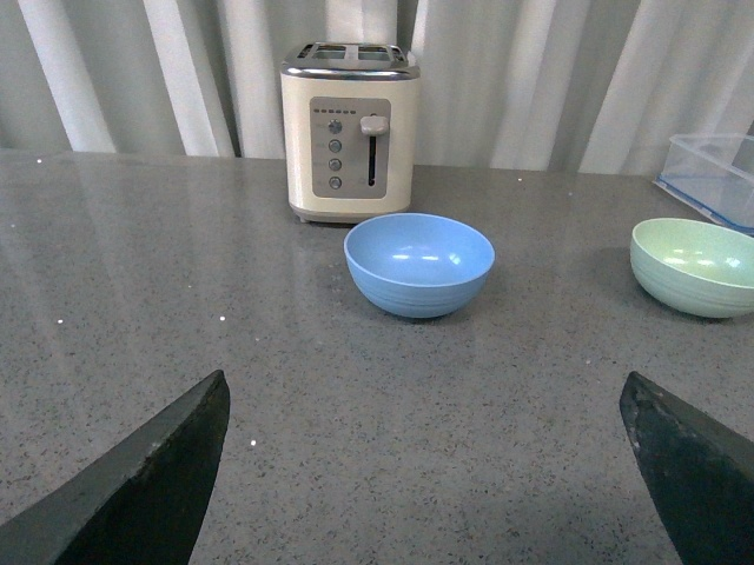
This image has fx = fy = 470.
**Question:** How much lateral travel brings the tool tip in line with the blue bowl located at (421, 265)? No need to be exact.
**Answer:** Right 0.04 m.

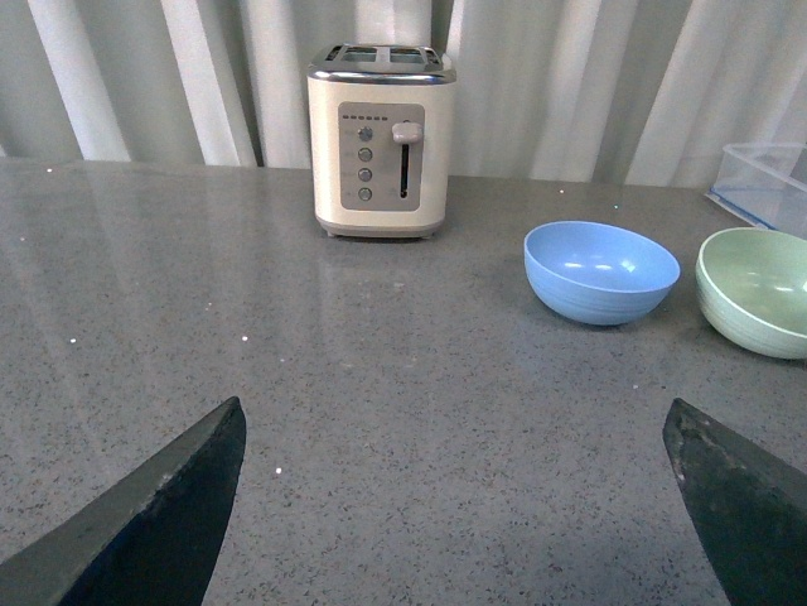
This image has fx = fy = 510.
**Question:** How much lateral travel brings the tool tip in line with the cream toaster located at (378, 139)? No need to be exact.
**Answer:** Left 0.03 m.

